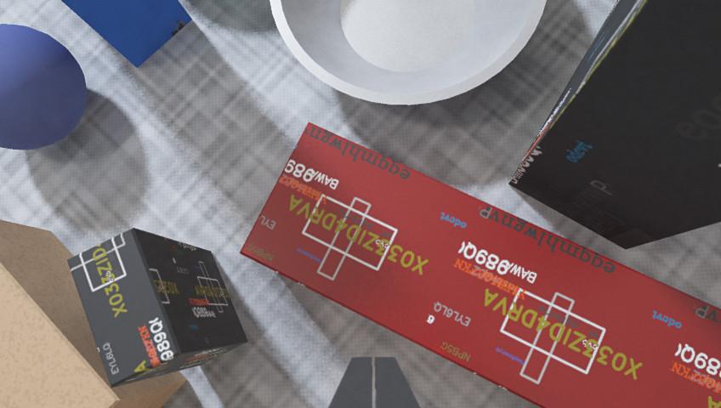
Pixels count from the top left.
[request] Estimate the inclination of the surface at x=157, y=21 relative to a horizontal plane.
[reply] 90°
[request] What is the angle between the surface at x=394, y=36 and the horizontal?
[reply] 0°
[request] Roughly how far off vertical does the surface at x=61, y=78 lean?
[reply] 17°
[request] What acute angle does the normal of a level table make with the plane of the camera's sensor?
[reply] 78°
